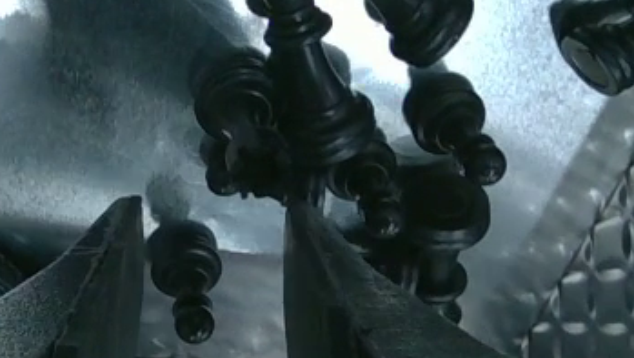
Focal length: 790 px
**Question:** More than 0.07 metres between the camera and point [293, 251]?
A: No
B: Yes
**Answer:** B

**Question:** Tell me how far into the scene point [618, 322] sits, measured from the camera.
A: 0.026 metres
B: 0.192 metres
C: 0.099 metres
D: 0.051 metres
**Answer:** B

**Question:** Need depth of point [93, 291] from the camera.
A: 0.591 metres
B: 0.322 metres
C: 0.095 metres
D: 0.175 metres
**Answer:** C

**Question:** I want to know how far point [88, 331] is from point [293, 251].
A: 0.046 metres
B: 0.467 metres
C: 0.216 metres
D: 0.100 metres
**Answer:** A

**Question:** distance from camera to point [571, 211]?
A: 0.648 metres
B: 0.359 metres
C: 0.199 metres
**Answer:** C

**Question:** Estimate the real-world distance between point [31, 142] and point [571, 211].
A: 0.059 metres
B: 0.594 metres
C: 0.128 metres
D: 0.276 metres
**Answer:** C

